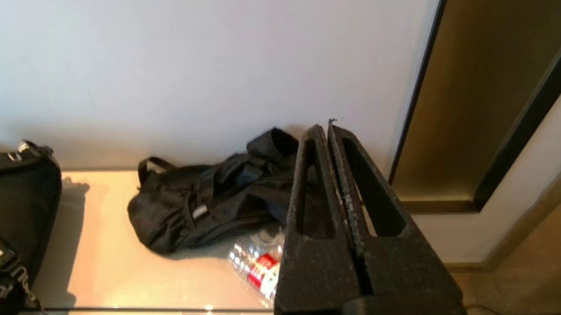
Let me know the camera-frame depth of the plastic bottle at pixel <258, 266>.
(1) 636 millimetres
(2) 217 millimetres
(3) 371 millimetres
1
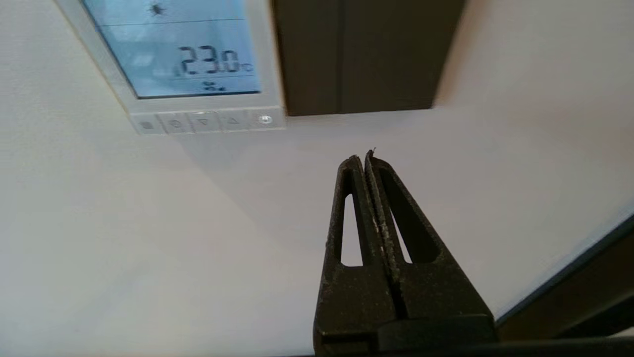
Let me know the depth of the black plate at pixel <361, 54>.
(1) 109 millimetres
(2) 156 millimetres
2
